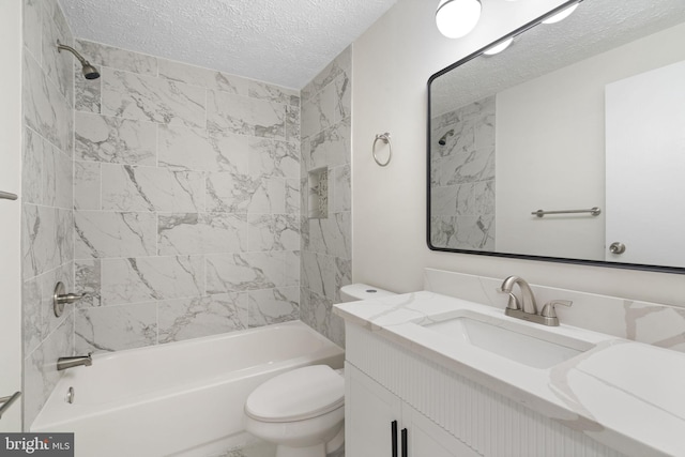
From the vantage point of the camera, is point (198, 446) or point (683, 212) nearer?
point (683, 212)

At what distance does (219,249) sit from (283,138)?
3.55 feet

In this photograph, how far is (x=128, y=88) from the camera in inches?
82.4

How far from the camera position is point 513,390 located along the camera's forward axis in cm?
58

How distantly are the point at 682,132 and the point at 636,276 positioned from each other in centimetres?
39

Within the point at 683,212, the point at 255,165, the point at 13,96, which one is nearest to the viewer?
the point at 683,212

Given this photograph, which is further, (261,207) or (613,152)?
(261,207)

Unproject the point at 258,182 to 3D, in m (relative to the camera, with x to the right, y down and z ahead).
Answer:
(-0.70, -0.38, 2.54)

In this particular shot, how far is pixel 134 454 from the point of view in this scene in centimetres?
144

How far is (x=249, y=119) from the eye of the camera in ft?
8.20

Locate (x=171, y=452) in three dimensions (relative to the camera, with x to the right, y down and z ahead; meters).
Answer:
(-0.85, 1.11, 1.51)

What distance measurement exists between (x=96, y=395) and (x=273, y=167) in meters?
1.94

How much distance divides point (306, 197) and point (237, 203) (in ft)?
1.87

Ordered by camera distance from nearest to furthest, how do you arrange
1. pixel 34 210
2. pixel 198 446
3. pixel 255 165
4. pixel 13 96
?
pixel 13 96 < pixel 34 210 < pixel 198 446 < pixel 255 165

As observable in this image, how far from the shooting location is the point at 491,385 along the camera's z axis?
62 centimetres

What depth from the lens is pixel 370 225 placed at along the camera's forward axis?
74.3 inches

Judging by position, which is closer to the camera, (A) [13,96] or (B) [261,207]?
(A) [13,96]

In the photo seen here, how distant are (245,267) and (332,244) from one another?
0.78 meters

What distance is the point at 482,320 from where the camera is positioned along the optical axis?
108 cm

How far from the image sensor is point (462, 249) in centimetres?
131

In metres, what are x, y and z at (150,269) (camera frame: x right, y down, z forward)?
(-1.37, 0.29, 2.17)

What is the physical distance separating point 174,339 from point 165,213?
0.93 metres

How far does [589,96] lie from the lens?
36.3 inches
